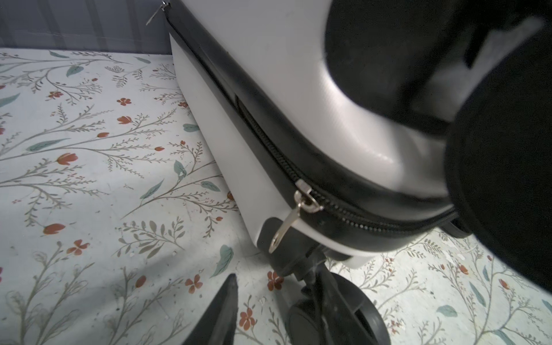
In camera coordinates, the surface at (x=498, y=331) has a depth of 20.3 cm.
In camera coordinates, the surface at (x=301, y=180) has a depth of 7.9 cm.
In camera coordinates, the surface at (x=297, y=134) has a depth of 7.8 cm.
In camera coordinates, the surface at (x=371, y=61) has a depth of 6.0 cm.
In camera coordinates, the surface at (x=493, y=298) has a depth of 22.8 cm.
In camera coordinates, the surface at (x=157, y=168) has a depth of 21.5 cm.
